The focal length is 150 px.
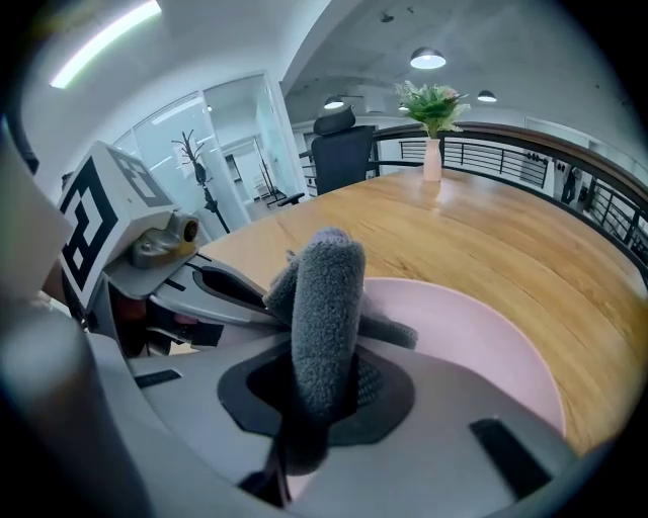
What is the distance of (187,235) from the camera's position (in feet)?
0.314

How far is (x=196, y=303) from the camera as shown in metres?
0.071

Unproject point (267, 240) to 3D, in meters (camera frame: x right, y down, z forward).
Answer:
(-0.116, -0.032, 0.305)

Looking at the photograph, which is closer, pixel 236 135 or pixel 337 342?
pixel 337 342

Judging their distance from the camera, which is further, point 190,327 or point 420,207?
point 420,207

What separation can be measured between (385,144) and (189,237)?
6.256 meters

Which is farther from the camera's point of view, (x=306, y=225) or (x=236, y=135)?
(x=236, y=135)

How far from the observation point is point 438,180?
38.4 centimetres

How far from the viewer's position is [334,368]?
6.4 centimetres

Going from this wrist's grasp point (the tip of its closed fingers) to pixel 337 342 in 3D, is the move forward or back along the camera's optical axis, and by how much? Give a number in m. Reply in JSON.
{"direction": "back", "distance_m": 0.041}

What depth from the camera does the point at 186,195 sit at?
1717mm

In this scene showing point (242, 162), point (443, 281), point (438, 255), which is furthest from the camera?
point (242, 162)

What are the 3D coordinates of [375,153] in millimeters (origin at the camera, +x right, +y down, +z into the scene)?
(1870, -3729, 4763)

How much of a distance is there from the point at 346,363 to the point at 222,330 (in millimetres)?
74

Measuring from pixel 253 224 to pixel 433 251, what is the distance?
1.405 ft

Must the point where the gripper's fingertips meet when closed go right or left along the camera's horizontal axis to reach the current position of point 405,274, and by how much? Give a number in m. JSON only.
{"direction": "right", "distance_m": 0.100}

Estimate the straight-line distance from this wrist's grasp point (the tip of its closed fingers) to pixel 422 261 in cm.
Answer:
15.0

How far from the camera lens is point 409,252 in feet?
0.607

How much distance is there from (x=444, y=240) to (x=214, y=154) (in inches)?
105.59

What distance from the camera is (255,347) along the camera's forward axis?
68 millimetres

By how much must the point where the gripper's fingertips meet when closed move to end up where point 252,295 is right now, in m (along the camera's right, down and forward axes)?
(-0.057, -0.017, 0.021)

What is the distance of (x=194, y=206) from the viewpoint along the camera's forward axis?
184.0 cm

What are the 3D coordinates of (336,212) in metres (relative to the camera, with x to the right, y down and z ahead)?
(0.029, -0.096, 0.331)

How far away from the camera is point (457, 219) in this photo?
0.216 m

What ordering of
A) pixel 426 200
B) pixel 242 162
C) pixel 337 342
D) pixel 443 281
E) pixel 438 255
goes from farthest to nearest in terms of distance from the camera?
pixel 242 162, pixel 426 200, pixel 438 255, pixel 443 281, pixel 337 342

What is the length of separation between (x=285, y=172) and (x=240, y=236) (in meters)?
2.852

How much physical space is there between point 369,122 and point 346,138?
4.568m
